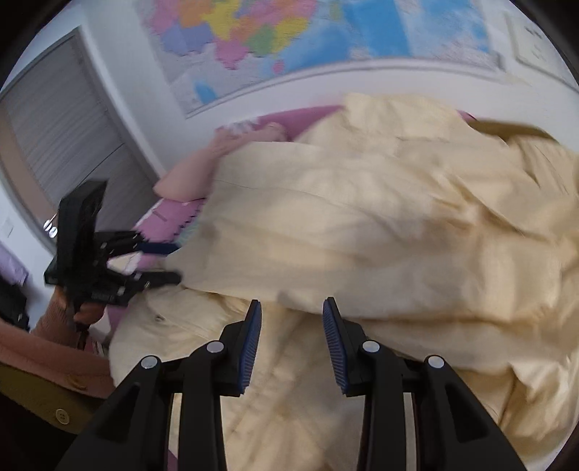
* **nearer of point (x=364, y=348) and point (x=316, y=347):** point (x=364, y=348)
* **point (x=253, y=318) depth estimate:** 3.8 inches
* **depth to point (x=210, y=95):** 21.2 inches
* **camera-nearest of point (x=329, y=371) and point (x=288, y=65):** point (x=329, y=371)
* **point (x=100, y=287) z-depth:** 7.1 inches
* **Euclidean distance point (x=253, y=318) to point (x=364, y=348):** 2.0 inches
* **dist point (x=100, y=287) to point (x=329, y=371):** 9.5 inches
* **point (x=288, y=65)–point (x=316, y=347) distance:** 19.3 inches
